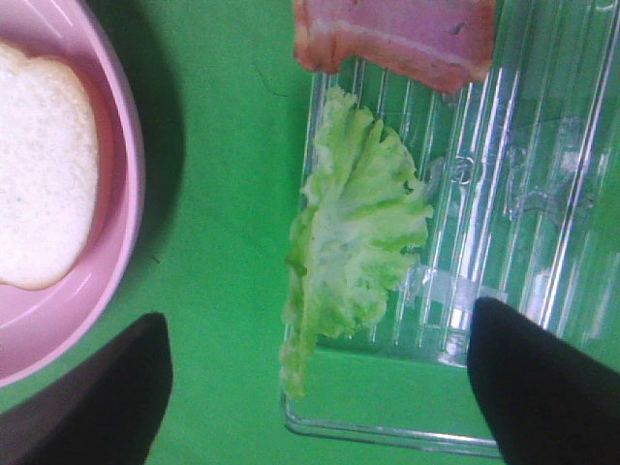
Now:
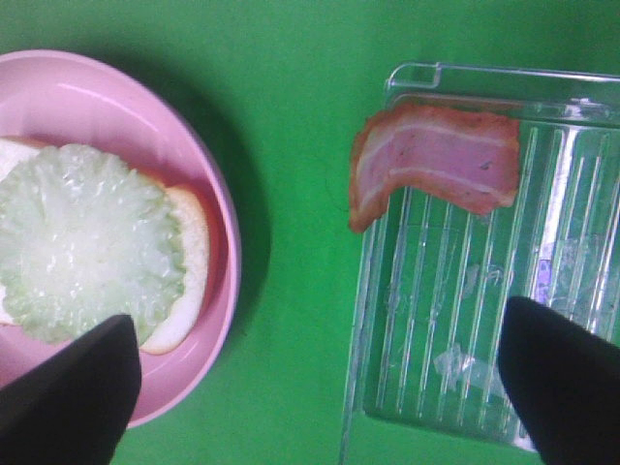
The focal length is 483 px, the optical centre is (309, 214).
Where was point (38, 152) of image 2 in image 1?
out of view
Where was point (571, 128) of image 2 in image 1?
out of view
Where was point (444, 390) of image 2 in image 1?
[400, 310]
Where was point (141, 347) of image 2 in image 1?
[13, 281]
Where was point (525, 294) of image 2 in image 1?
[495, 191]
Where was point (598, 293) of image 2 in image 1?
[576, 186]
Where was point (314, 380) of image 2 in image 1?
[247, 311]
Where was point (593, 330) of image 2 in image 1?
[569, 231]
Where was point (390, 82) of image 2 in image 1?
out of view
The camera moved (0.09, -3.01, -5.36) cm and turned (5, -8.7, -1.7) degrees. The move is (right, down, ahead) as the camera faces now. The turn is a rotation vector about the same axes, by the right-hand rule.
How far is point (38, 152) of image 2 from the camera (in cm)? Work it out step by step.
Same point in image 1: out of view, so can't triangulate
Depth ≈ 26.1 cm
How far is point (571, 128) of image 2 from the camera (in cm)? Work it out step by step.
Same point in image 1: out of view, so can't triangulate
Depth ≈ 23.7 cm
